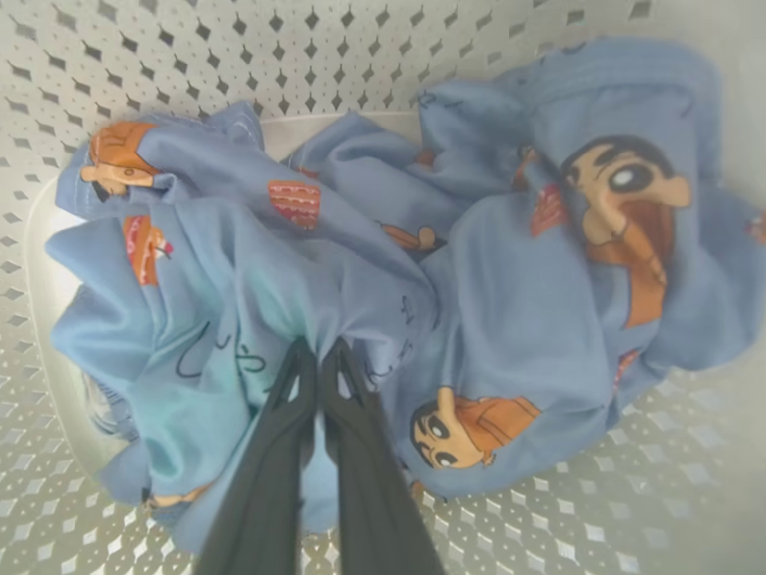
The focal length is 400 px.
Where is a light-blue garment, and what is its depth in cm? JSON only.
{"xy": [506, 314], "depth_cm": 10.3}
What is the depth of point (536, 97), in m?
0.106
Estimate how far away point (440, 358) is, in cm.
11.7
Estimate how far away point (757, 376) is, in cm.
10.4
